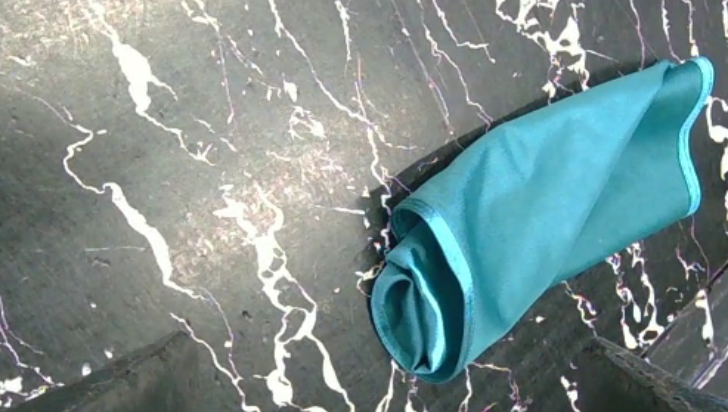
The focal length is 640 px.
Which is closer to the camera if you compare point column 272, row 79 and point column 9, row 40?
point column 9, row 40

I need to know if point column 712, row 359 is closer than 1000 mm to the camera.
yep

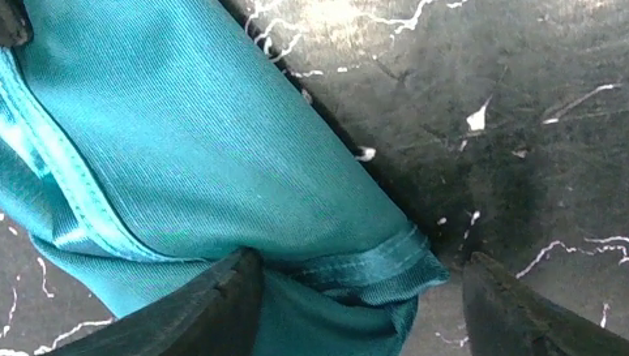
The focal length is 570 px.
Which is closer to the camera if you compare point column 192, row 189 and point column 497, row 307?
point column 497, row 307

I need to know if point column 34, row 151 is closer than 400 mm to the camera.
yep

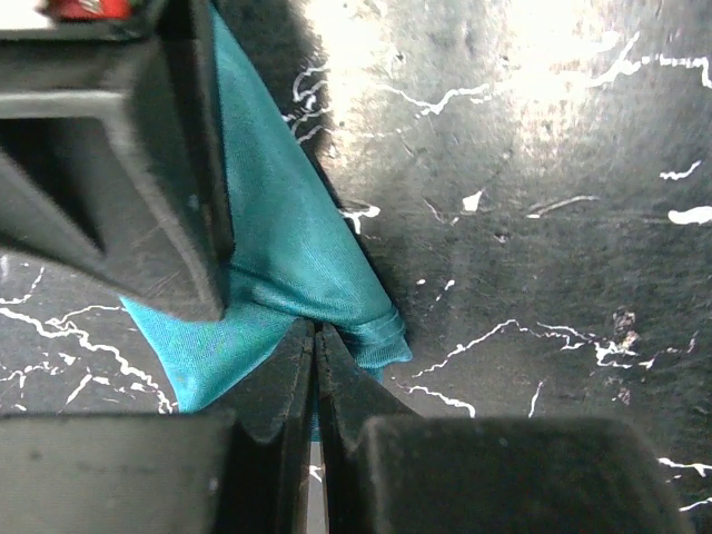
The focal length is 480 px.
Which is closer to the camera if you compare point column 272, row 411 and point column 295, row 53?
point column 272, row 411

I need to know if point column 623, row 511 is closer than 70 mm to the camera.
yep

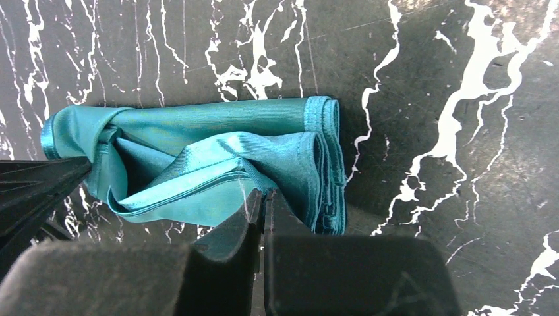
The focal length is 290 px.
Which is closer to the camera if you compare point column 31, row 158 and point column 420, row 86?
point column 420, row 86

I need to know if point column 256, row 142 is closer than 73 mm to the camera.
nope

